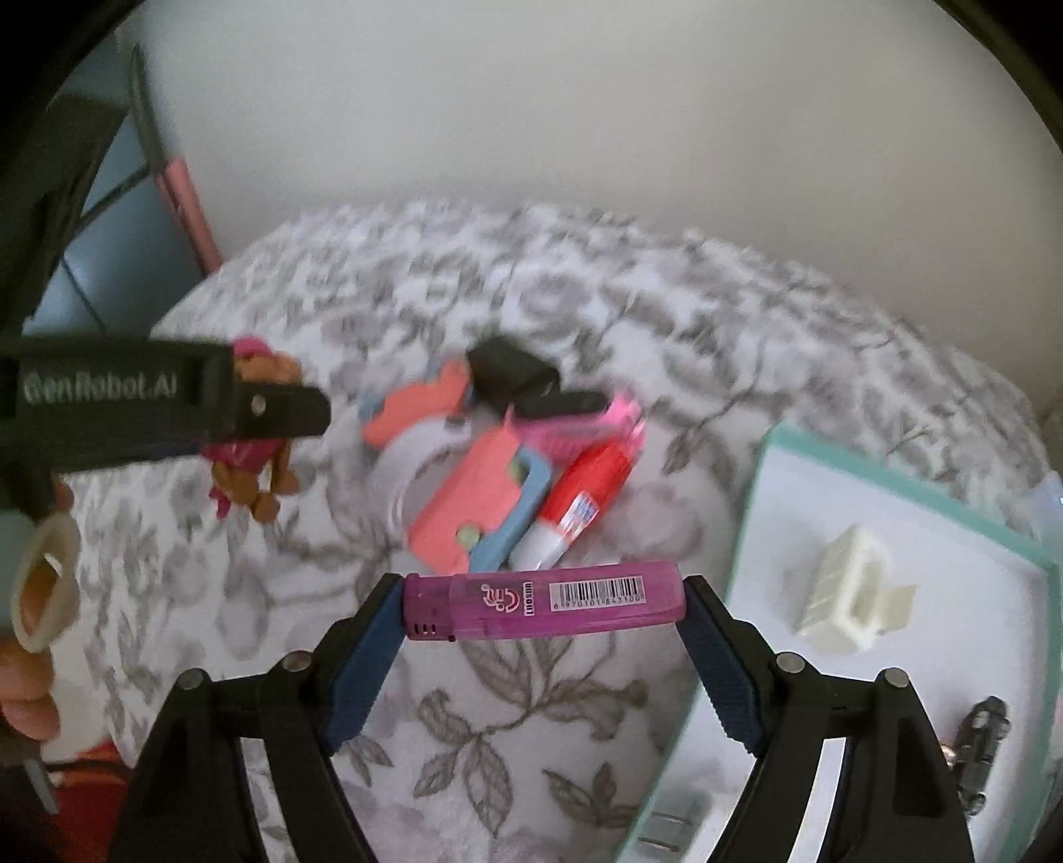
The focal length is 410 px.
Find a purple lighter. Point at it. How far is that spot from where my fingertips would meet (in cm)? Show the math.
Where the fingertips would meet: pixel (542, 580), depth ≈ 12.9 cm
Purple lighter: pixel (542, 599), depth ≈ 10.5 cm
Ahead = object depth - fingertip depth = 10.5 - 12.9 = -2.4 cm
Right of the fingertips ≈ 0.0 cm
Down from the fingertips ≈ -0.1 cm
Distance = √(ahead² + right² + down²) = √((-2.4)² + 0.0² + (-0.1)²) = 2.4 cm
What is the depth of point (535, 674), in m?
0.15
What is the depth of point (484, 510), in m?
0.17
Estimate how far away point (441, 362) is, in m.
0.27
